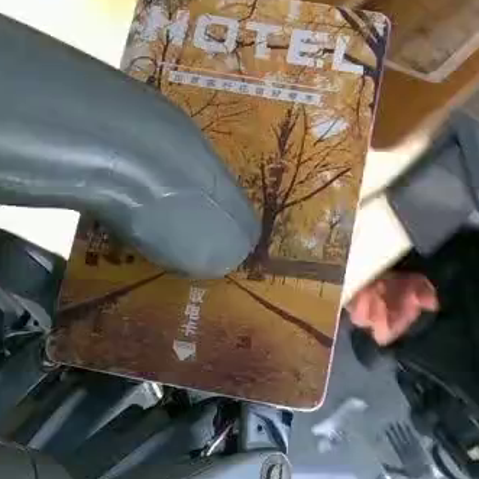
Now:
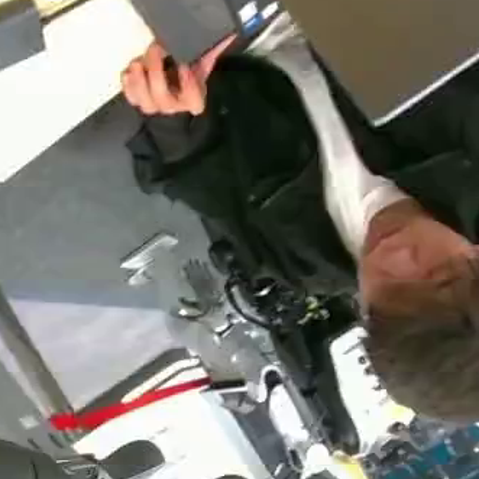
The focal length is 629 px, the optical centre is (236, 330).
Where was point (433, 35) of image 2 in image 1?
out of view
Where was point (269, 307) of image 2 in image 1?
out of view
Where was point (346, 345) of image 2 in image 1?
out of view
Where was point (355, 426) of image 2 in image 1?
out of view
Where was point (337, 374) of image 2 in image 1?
out of view
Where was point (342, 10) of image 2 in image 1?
out of view
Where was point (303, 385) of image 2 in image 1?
out of view
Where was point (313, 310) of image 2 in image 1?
out of view
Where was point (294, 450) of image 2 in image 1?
out of view
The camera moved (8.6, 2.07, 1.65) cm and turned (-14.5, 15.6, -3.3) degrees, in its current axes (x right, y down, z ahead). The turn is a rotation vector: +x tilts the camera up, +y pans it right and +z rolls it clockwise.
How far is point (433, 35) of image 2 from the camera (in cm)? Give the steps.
Match in image 1: out of view, so can't triangulate
Depth ≈ 34.7 cm
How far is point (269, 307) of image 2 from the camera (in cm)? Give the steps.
Match in image 1: out of view, so can't triangulate
Depth ≈ 221.1 cm
